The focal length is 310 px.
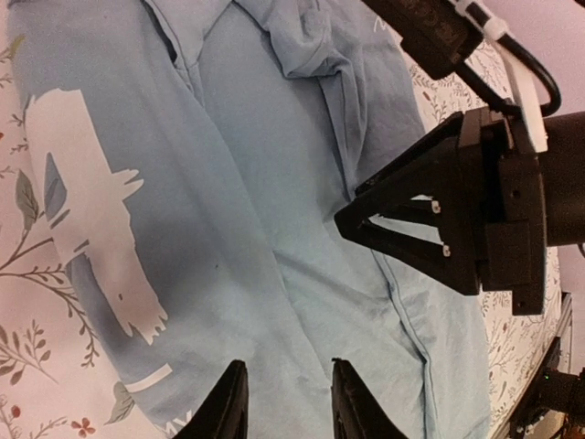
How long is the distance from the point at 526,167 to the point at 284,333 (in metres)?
0.14

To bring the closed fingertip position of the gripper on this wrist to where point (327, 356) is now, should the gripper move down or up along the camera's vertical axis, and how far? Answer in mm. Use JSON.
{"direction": "down", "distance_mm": 33}

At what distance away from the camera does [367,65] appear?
0.20 meters

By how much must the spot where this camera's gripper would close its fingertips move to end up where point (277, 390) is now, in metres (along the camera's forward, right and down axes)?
(0.061, -0.007, 0.045)

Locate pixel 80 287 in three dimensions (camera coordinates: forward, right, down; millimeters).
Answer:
(110, -89, 31)

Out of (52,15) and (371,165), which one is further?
(371,165)

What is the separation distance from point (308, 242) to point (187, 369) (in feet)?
0.31

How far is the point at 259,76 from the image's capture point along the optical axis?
0.562 feet

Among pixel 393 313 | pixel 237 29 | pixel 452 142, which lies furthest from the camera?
pixel 393 313

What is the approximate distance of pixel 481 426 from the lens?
0.24m

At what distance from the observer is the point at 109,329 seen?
115 millimetres

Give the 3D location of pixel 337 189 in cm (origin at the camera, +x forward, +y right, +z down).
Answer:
(18.7, 2.9, -1.5)

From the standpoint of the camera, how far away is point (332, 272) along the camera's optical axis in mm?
180

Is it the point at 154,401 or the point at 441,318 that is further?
the point at 441,318

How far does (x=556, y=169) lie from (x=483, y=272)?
51 mm

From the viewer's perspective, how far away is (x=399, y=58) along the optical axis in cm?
22.7

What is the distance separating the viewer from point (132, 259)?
124mm

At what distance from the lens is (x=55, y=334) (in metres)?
0.11

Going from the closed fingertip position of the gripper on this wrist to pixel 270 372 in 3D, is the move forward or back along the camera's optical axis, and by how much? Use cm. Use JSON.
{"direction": "forward", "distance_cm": 6.1}

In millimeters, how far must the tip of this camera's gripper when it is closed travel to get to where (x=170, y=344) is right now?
67

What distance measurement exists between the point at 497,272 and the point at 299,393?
12.6cm

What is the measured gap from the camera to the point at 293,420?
0.16 metres

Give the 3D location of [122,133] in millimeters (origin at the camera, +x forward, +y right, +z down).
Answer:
(125, -76, -37)

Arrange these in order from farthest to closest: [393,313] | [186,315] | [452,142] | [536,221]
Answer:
1. [393,313]
2. [186,315]
3. [452,142]
4. [536,221]

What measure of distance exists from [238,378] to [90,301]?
78mm

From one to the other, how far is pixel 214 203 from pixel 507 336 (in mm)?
354
